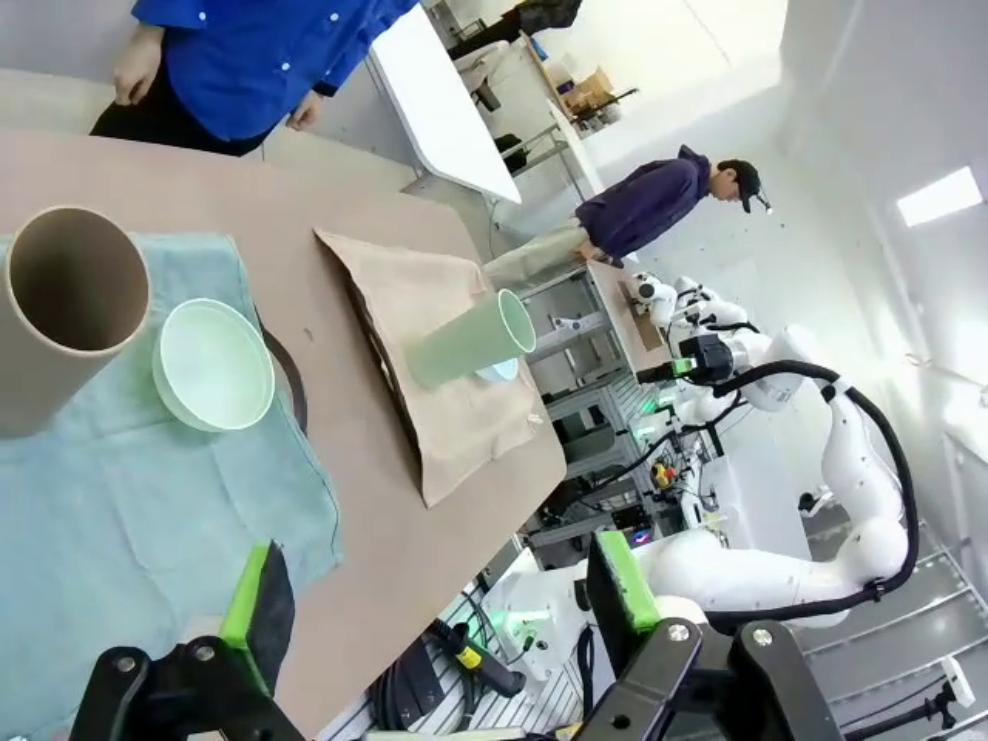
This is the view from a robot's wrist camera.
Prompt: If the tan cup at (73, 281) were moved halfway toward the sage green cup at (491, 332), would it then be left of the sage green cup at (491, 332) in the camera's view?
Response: yes

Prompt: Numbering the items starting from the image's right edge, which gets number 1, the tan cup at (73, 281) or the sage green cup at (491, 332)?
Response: the sage green cup

